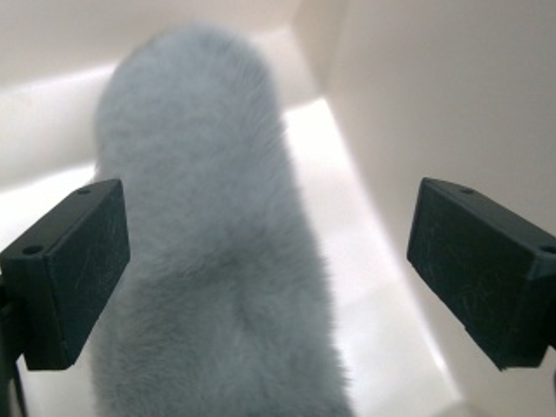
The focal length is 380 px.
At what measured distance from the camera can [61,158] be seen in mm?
199

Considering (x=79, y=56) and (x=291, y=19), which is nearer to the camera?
(x=79, y=56)

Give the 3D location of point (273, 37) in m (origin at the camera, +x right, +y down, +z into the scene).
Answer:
(-0.003, -0.117, 0.259)

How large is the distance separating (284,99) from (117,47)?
10.8cm

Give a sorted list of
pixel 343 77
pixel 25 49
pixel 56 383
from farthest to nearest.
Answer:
pixel 343 77
pixel 25 49
pixel 56 383

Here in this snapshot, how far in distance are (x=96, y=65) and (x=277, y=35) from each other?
12.1 cm

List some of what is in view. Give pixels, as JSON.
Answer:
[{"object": "mitten", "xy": [211, 261]}]

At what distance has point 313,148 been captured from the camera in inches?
9.61

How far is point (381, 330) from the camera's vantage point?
8.77 inches

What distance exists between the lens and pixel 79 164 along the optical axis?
20.1 centimetres

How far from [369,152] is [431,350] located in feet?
0.406

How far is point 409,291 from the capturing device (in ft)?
0.765

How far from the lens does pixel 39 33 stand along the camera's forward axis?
0.632 ft

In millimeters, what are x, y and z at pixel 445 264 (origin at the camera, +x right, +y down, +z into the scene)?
(39, 13, 93)

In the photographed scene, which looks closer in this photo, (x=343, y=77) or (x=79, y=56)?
(x=79, y=56)

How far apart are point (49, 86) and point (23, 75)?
0.045 ft

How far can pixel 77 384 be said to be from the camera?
173 mm

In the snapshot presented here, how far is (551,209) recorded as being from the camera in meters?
0.169
